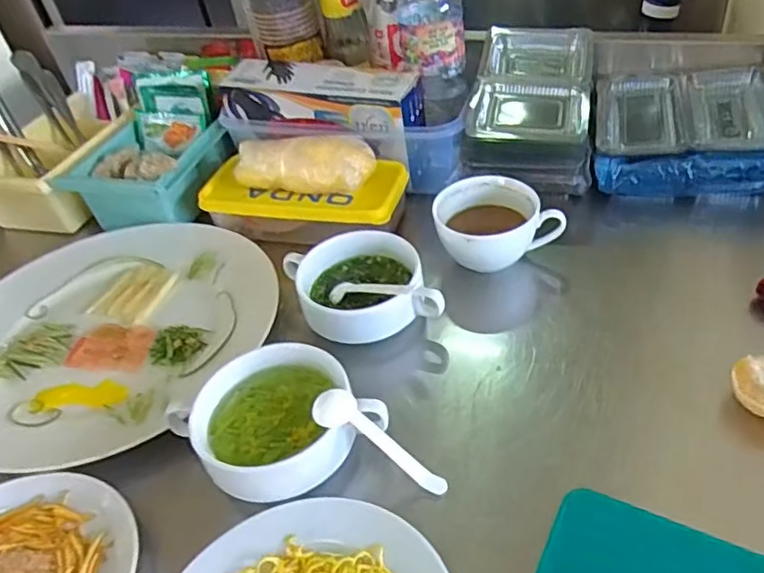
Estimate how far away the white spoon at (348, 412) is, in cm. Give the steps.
Edge pixels: (313, 403), (448, 487)
Physical size parallel to the image plane ≈ 10.5 cm
Size in the image = √((448 - 313)² + (487 - 403)²) = 159 px
Focal length ≈ 610 px
Distance = focal length × physical size / size in the image = 610 × 10.5 / 159 = 40.3 cm
